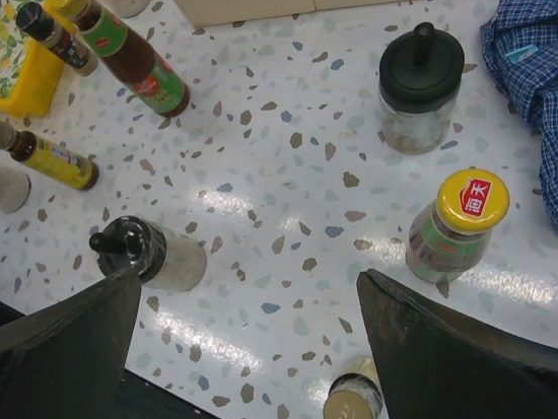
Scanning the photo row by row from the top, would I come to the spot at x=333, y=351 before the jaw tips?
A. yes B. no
B
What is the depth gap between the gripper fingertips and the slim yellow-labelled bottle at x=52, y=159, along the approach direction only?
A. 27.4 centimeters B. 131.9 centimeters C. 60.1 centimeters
A
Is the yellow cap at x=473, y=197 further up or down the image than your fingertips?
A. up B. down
A
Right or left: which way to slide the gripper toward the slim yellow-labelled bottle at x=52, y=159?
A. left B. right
A
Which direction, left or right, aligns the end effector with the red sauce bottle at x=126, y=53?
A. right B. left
B
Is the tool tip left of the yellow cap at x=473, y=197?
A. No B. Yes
B
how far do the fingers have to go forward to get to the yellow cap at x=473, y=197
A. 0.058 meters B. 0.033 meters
A
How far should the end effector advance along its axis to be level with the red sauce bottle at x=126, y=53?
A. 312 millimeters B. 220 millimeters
A
